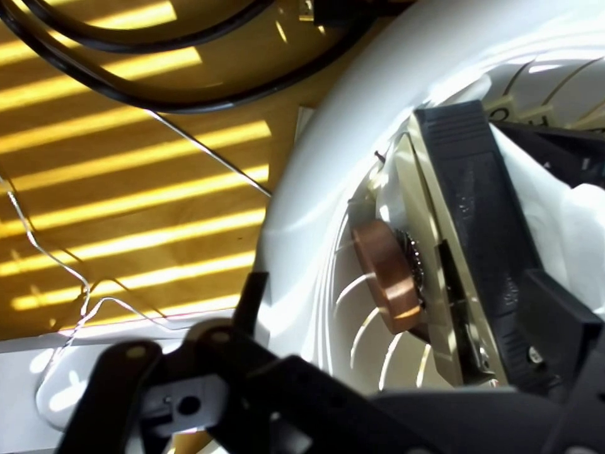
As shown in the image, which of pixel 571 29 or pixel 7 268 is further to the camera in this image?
pixel 7 268

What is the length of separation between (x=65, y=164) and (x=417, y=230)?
0.240m

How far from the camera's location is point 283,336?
6.28 inches

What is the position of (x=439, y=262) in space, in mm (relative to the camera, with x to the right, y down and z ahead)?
(66, 17, 221)

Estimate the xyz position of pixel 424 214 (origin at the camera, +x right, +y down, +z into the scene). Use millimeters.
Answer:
(59, -6, 223)

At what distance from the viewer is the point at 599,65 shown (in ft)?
0.701

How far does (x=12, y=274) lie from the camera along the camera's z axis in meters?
0.338

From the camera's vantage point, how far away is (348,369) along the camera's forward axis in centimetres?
22.6

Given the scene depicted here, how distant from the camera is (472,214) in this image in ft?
0.663

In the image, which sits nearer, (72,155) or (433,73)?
(433,73)

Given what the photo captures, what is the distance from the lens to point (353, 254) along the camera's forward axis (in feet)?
0.842

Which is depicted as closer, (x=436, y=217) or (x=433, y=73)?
(x=433, y=73)

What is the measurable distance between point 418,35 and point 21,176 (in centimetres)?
29.5

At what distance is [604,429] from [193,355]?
86mm

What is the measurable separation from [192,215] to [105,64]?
11.2cm

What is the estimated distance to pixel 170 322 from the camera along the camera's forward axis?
337 mm

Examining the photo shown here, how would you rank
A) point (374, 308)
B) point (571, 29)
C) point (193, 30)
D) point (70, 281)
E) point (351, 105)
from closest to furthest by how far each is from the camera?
point (351, 105)
point (571, 29)
point (374, 308)
point (193, 30)
point (70, 281)

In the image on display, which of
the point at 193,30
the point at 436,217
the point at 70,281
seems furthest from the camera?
the point at 70,281

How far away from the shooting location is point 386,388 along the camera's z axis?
25.8cm

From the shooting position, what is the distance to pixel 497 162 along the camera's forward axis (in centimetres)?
20.5

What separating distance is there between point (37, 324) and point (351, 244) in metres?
0.249

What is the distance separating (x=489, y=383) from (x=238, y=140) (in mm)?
208

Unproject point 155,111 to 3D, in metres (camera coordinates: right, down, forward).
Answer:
(-0.097, -0.076, 0.308)
